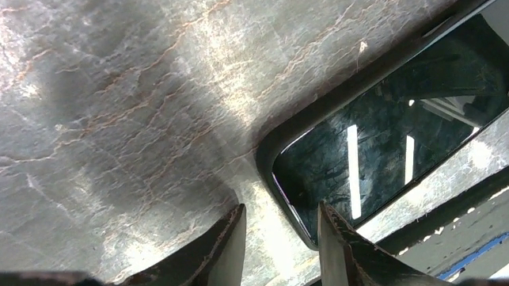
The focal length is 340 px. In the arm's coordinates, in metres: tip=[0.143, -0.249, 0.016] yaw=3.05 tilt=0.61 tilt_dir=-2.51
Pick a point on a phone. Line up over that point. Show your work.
Phone: at (353, 151)
Going straight down, the gripper lands at: (280, 210)
Error right in the image ≈ 0.035 m
Error up in the image ≈ 0.021 m
Image right, in the arm's axes = (cos(yaw), sin(yaw)) = (cos(3.05), sin(3.05)) = (-0.996, 0.091)
Image up, in the arm's axes = (-sin(yaw), cos(yaw)) = (-0.091, -0.996)
Move = error right * image right + error up * image up = 0.035 * (-0.996, 0.091) + 0.021 * (-0.091, -0.996) = (-0.037, -0.018) m
Goal = tip + move = (0.143, -0.249) + (-0.037, -0.018) = (0.106, -0.267) m
Distance to move = sqrt((-0.037)^2 + (-0.018)^2) = 0.041 m
Lined up to begin with (within 0.02 m)? 0.041 >= 0.02, so no
